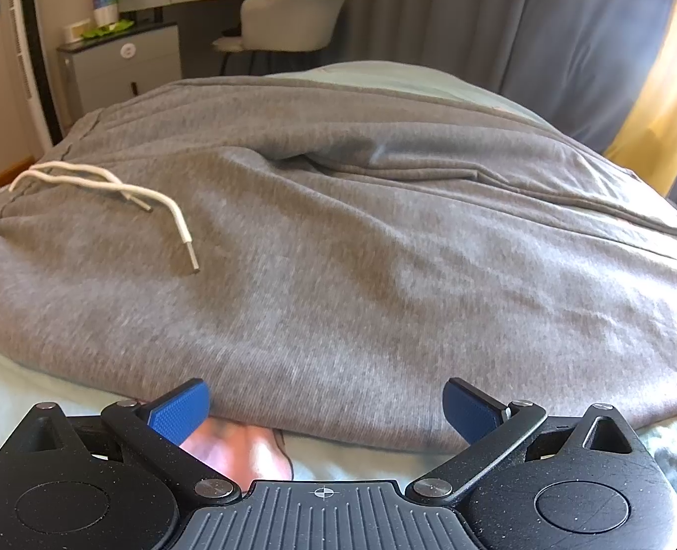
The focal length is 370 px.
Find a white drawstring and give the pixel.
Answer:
[126, 187]

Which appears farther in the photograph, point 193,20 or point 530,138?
point 193,20

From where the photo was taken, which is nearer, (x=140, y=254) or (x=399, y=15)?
(x=140, y=254)

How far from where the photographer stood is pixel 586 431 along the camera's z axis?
0.073 metres

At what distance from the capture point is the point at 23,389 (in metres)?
0.160

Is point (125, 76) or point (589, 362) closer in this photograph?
point (589, 362)

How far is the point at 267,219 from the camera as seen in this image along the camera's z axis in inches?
10.80

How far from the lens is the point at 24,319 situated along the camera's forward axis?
17.4 cm

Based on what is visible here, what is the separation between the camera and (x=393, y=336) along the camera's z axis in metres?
0.222

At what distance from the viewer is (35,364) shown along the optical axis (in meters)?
0.163

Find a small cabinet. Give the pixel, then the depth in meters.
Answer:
[123, 63], 0.974 meters

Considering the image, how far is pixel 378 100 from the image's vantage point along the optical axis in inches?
17.94

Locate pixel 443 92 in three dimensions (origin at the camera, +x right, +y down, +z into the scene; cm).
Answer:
(19.0, -33.1, 59.9)

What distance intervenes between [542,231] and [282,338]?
0.264m

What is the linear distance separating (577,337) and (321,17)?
1451mm

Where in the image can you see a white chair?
[297,18]

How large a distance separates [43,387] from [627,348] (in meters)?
0.422

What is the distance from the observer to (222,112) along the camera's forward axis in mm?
425

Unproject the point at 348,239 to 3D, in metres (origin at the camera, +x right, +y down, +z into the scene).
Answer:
(0.007, -0.026, 0.272)

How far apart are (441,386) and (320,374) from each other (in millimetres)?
70
